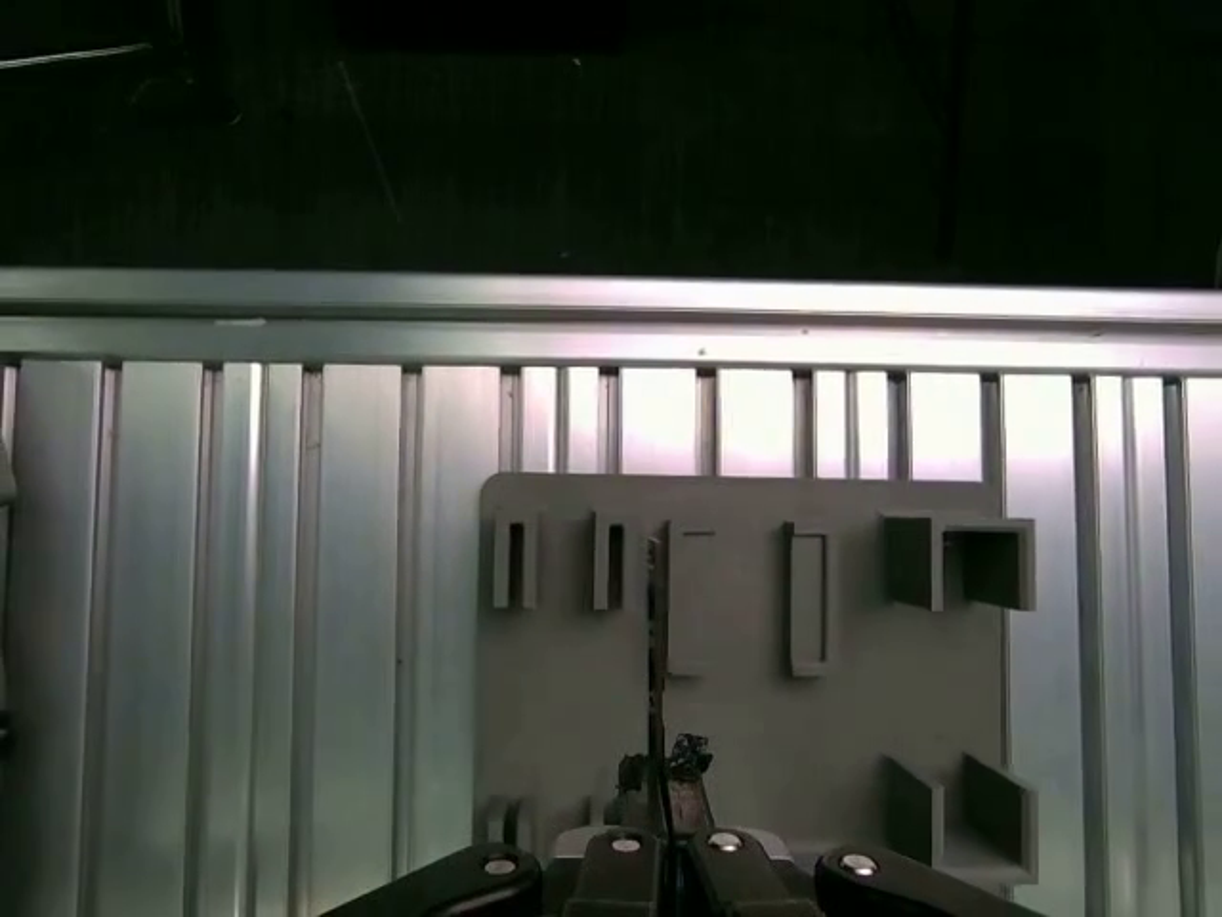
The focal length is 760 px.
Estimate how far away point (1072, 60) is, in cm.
118.2
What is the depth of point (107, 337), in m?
0.296
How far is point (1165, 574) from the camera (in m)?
0.311
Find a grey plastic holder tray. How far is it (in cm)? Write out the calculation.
Location: (837, 635)
Edges: (480, 674), (1005, 685)
Size in pixels = √((1005 − 480)² + (685 − 674)²) = 525 px
Real size ≈ 20.8 cm
Depth = focal length × real size ÷ size in pixels = 760 × 20.8 ÷ 525 = 30.1 cm
